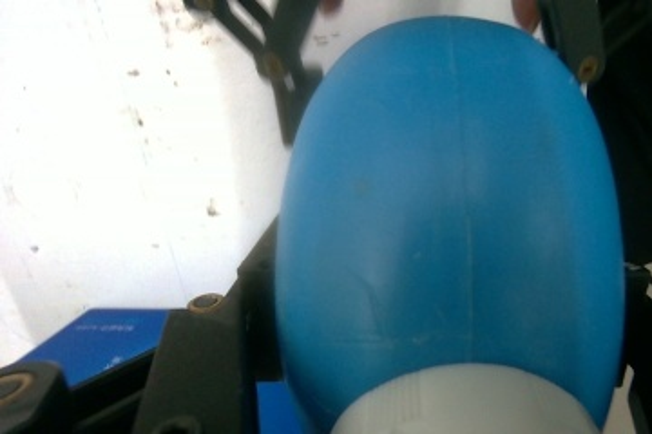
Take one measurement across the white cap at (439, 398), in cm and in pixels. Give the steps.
True size ≈ 3.4 cm
Edge pixels: (359, 398), (575, 398)
Apparent size = 575 − 359 = 216 px
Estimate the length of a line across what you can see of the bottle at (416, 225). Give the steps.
True size ≈ 6.3 cm
Edge pixels: (279, 225), (620, 225)
Apparent size = 620 − 279 = 341 px
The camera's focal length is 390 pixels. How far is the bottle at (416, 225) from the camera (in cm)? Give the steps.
Depth = focal length × true size / apparent size = 390 × 6.3 / 341 = 7.2 cm
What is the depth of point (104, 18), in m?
0.243
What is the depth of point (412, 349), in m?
0.065
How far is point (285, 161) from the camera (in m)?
0.270
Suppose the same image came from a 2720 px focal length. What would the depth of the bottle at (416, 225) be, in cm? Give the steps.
Depth = focal length × true size / apparent size = 2720 × 6.3 / 341 = 50.3 cm
